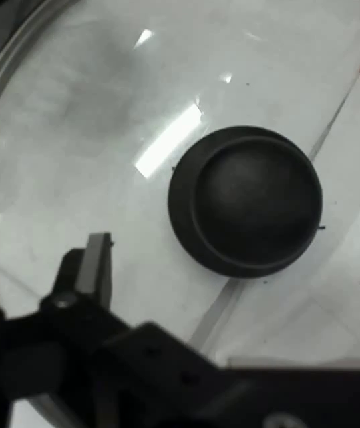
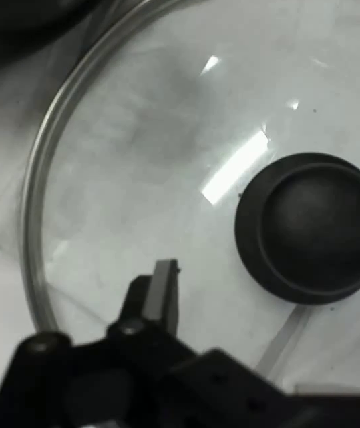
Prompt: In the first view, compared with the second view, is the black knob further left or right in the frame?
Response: left

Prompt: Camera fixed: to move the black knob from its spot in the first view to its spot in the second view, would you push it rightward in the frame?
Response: yes

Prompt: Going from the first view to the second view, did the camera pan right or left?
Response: left

